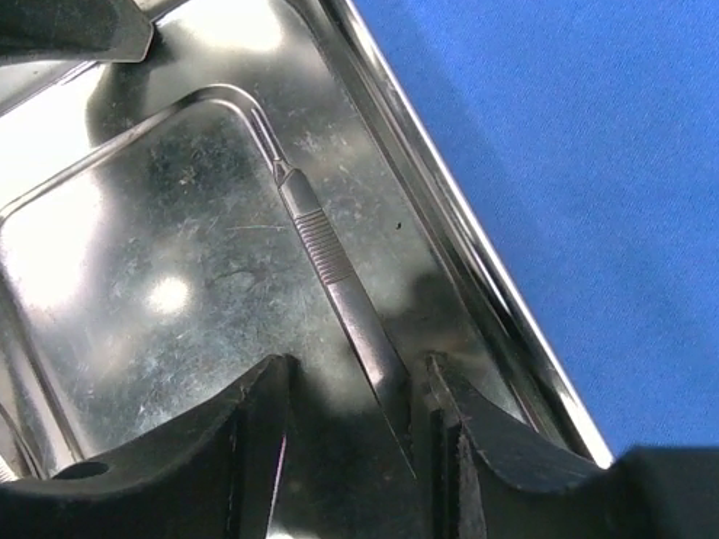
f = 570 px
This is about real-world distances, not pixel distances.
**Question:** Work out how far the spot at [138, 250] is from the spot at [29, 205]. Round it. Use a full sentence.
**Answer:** The direct distance between the spot at [138, 250] and the spot at [29, 205] works out to 4 centimetres.

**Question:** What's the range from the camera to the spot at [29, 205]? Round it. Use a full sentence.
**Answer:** From where the picture was taken, the spot at [29, 205] is about 17 centimetres away.

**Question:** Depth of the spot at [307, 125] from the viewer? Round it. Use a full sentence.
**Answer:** From the lens, the spot at [307, 125] is about 16 centimetres away.

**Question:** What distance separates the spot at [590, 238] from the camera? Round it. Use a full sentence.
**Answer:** The camera's distance to the spot at [590, 238] comes out to 15 centimetres.

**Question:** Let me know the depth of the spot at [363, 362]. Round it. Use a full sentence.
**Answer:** In this image, the depth of the spot at [363, 362] is roughly 15 centimetres.

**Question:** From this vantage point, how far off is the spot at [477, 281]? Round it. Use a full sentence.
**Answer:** From the lens, the spot at [477, 281] is about 15 centimetres away.

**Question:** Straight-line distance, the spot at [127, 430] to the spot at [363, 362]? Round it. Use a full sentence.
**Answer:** The spot at [127, 430] and the spot at [363, 362] sit about 7 centimetres from each other.

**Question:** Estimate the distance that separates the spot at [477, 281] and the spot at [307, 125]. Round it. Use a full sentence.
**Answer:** The distance from the spot at [477, 281] to the spot at [307, 125] is 6 centimetres.

